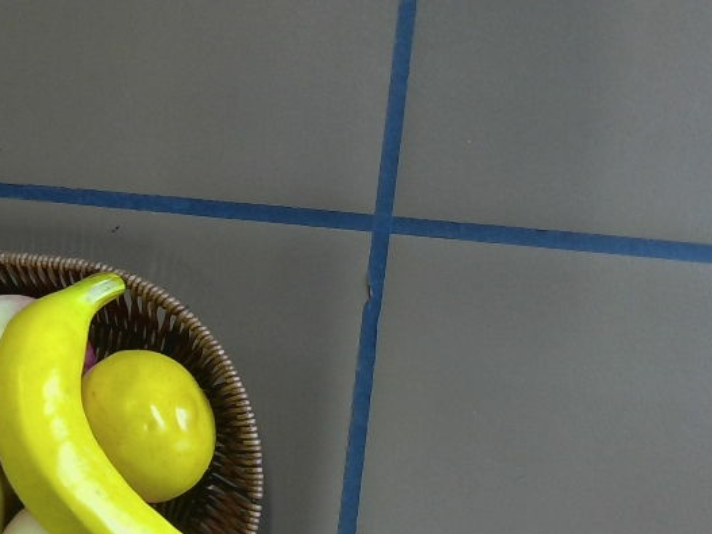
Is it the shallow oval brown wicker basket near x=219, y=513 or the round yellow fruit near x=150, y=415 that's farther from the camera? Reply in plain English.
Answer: Of the shallow oval brown wicker basket near x=219, y=513 and the round yellow fruit near x=150, y=415, the camera is farther from the shallow oval brown wicker basket.
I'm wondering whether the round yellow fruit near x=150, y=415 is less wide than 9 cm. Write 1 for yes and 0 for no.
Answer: 1
